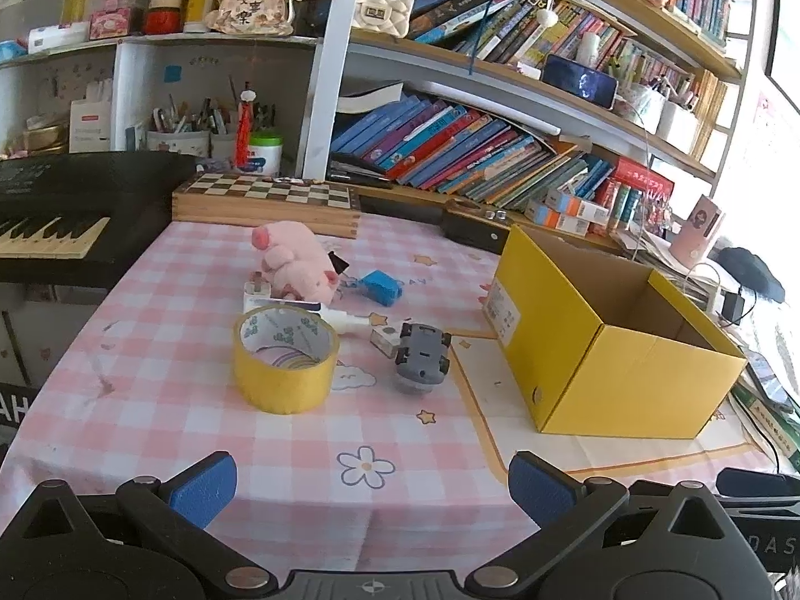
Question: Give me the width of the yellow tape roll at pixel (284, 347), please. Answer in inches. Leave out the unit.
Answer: 3.0

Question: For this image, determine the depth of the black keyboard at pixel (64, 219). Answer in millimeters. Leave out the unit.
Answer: 476

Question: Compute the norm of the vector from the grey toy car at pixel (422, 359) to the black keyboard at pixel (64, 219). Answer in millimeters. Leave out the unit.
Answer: 547

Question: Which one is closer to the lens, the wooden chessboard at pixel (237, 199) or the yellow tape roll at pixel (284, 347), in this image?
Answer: yellow tape roll

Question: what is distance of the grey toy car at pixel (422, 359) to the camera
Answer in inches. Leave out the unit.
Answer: 13.1

